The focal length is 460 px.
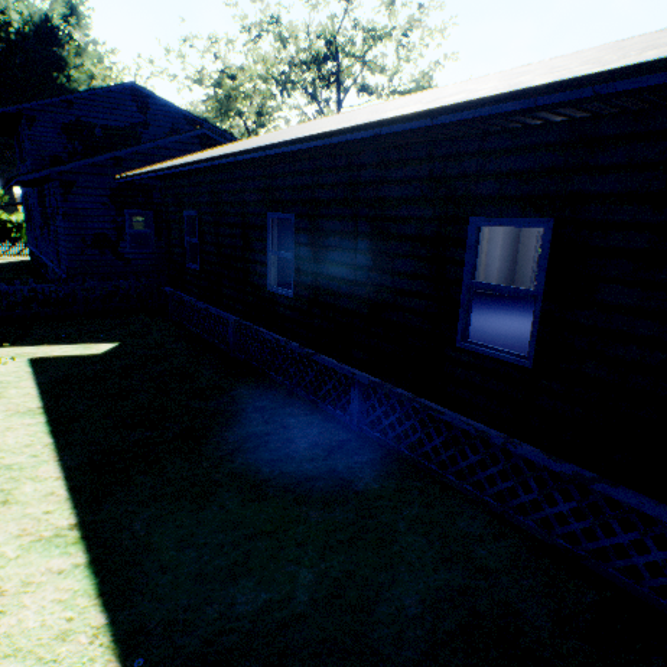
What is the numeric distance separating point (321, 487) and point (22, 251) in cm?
3623

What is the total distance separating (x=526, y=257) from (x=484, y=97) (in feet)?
47.5

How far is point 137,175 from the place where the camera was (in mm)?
12259

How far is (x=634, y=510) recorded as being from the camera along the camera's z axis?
14.8 feet

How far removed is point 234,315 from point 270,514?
6551mm

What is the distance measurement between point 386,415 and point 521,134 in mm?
5239

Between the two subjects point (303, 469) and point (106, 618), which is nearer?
point (106, 618)

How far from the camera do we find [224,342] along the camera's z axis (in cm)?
1228

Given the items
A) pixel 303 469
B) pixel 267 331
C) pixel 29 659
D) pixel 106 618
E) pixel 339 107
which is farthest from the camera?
pixel 339 107

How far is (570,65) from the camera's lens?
4.80 m

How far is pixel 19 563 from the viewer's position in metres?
4.65

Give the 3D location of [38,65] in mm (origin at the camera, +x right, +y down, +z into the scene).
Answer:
(-39645, -36009, 61715)

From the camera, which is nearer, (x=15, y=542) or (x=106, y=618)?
(x=106, y=618)

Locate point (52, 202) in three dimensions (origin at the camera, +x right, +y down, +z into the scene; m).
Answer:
(-10.93, -5.09, 17.85)

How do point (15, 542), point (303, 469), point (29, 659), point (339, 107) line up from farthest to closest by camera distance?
point (339, 107), point (303, 469), point (15, 542), point (29, 659)

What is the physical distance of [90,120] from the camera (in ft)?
80.1

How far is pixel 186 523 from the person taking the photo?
5371 mm

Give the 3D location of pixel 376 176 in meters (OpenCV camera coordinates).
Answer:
(0.62, -2.28, 6.76)

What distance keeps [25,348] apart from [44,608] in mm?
9588

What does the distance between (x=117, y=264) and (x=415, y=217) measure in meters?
14.7

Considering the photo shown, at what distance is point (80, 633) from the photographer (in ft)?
12.8

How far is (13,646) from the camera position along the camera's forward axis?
3768mm
